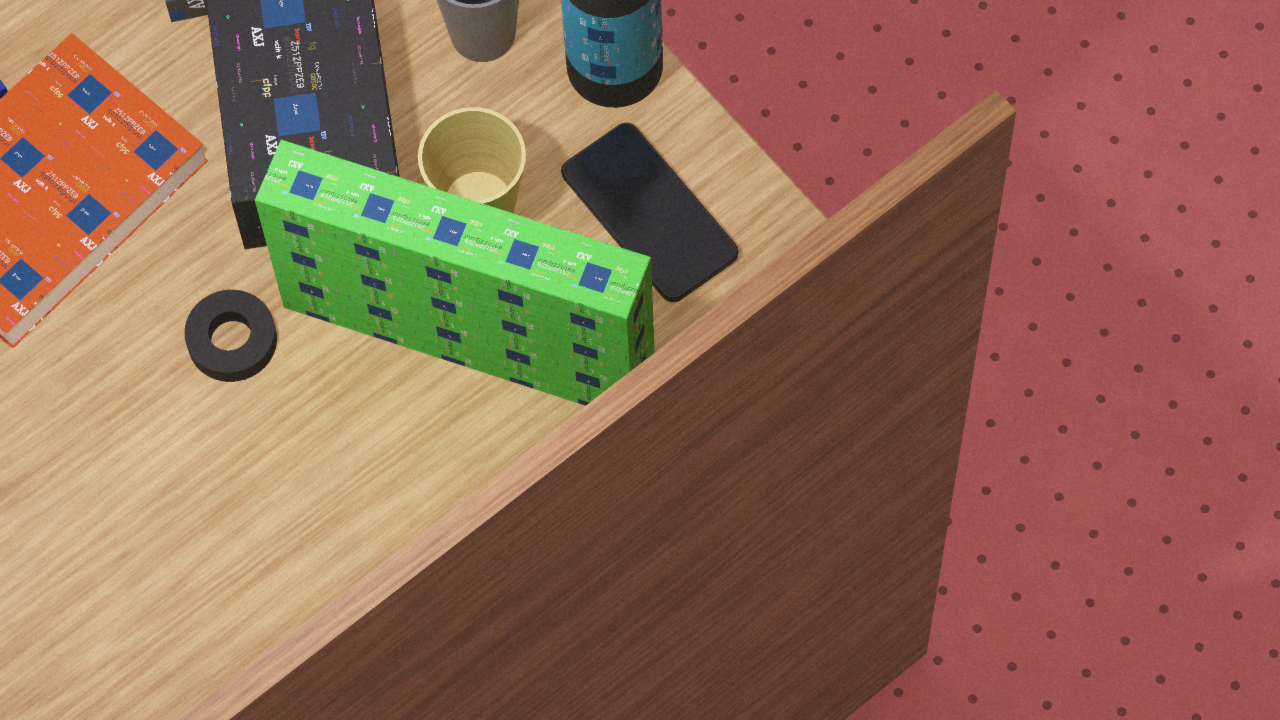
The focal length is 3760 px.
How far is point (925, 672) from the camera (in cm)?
351.0
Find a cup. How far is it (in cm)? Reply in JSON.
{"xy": [474, 157], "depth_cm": 289.3}
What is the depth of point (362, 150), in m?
2.829
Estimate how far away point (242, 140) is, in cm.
283.4
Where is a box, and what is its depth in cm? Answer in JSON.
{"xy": [454, 276], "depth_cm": 269.2}
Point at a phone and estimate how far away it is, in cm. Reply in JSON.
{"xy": [650, 211], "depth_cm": 289.0}
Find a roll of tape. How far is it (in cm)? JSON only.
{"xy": [237, 358], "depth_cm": 283.8}
